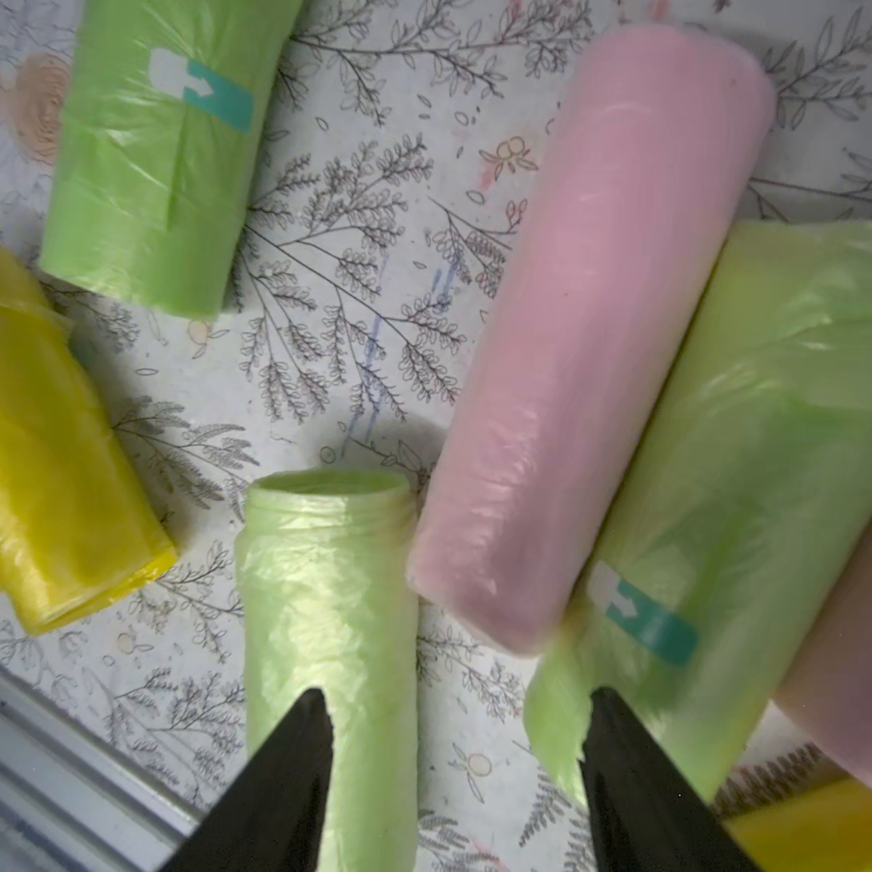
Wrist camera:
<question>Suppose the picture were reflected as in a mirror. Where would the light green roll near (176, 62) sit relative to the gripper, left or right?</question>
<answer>right</answer>
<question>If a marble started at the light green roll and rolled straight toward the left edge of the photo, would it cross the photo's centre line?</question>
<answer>no</answer>
